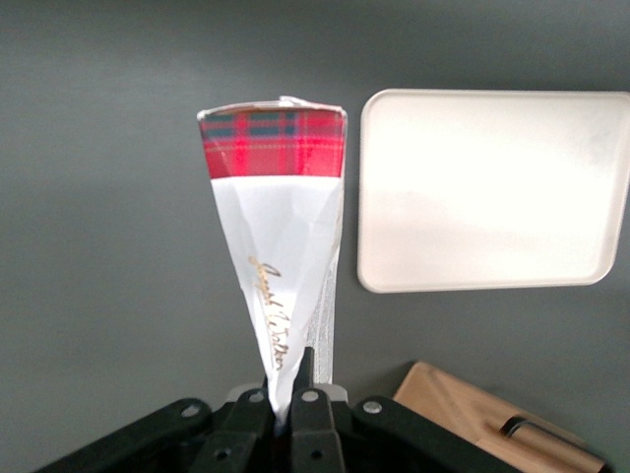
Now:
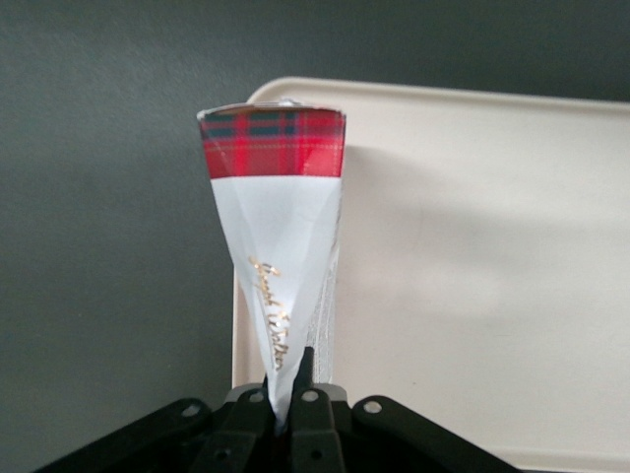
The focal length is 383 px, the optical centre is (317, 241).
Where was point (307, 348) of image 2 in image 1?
on the gripper
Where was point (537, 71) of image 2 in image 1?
[499, 80]
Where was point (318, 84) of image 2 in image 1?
[396, 93]
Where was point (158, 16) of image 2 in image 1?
[317, 63]
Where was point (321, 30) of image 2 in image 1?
[396, 66]
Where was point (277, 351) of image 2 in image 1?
moved
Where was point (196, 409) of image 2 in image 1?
on the gripper
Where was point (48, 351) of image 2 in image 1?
hidden
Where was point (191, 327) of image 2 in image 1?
hidden
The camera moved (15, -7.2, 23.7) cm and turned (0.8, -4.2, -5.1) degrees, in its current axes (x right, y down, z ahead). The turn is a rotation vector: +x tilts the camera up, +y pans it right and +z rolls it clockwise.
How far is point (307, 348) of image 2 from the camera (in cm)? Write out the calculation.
Match in image 1: it moves with the camera, so can't triangulate
Estimated depth ≈ 15.2 cm
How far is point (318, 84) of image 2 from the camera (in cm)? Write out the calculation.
Match in image 1: (396, 93)
Lens distortion: small
Without the rotation = (396, 93) rotated by (-0.8, 4.2, 5.1) degrees = (438, 105)
Shift in x = 438 − 318 = 120 px
Pixels from centre = 438 − 317 = 121 px
Depth = (focal length × move right − pixels from centre × move ahead) ÷ shift = (383 × 15 − 121 × 23.7) ÷ 120 = (5745 − 2867.7) ÷ 120 = 2877.3 ÷ 120 = 24.0 cm
